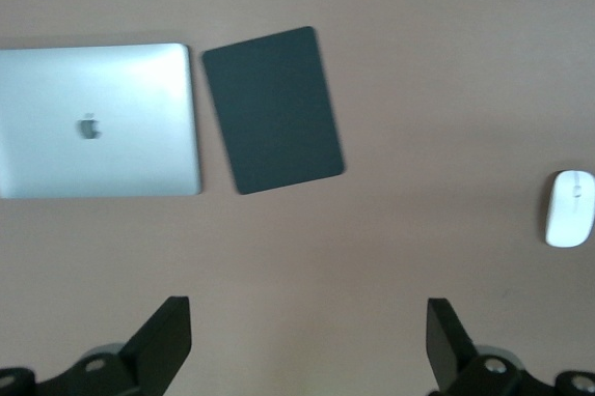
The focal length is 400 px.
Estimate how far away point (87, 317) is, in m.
0.632
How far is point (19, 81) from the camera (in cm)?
55.5
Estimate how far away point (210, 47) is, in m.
0.546
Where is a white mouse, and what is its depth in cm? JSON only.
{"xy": [573, 199], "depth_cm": 55.4}
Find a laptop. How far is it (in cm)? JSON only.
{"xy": [96, 120], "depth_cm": 56.2}
